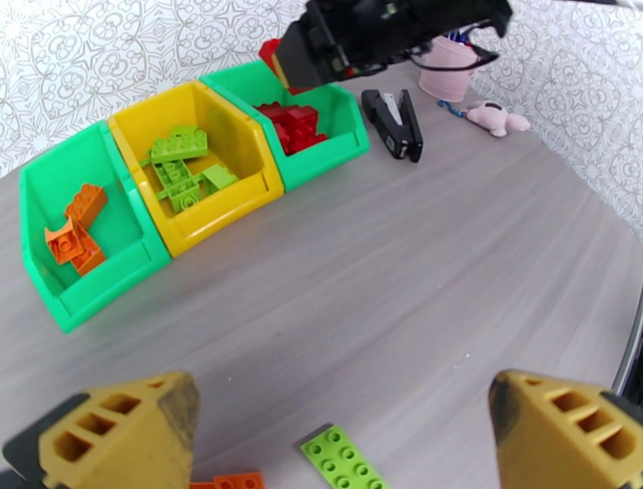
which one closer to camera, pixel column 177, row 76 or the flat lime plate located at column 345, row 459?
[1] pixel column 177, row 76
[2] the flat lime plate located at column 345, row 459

2

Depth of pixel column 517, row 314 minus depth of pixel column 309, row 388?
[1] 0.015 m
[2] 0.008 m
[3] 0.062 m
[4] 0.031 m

3

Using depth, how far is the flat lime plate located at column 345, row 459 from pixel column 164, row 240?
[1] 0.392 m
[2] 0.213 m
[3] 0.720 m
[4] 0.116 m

2

